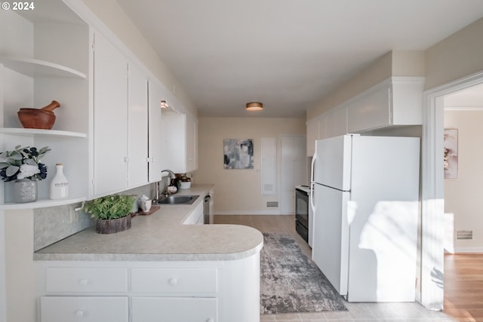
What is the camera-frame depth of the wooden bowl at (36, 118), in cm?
105.7
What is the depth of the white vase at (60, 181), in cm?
116.1
